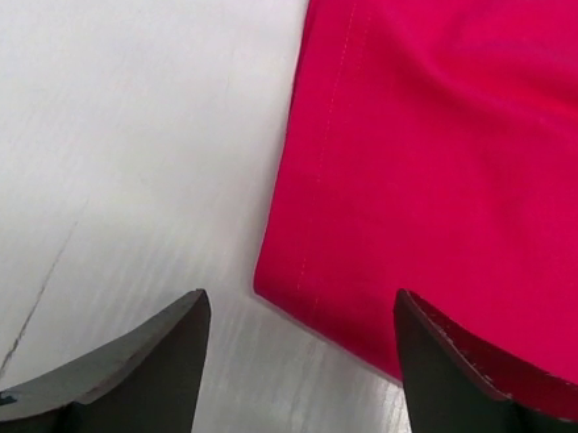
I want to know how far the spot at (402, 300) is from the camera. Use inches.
Around 5.7 inches
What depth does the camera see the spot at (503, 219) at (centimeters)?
Around 18.0 centimeters
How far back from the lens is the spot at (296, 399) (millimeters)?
Around 159 millimeters
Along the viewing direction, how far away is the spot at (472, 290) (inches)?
Around 6.7 inches
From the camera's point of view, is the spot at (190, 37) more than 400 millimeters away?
No
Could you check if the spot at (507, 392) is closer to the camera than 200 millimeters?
Yes
